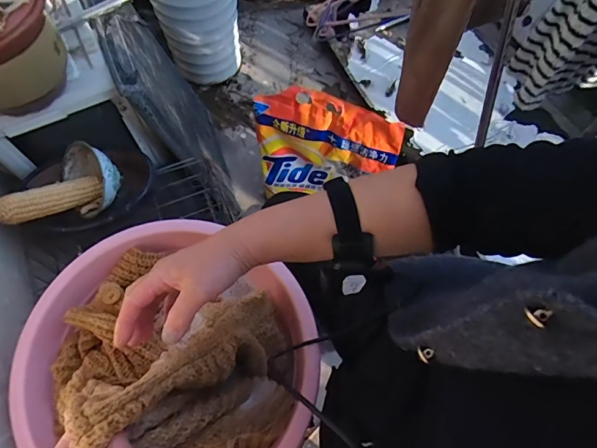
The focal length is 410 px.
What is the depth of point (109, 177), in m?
0.619
